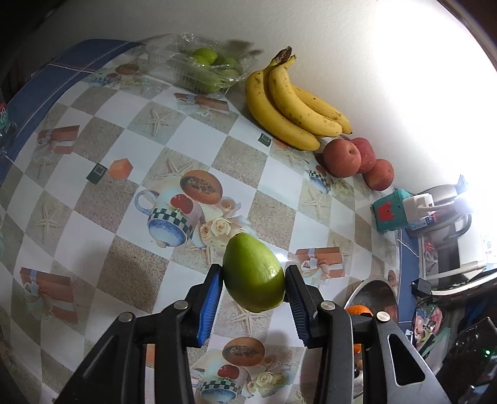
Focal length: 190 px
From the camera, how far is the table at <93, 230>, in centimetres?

15.1 centimetres.

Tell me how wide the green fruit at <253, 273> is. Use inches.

1.4 inches.

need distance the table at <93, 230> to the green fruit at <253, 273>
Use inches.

7.0 inches.

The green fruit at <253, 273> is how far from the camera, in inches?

4.1 inches.

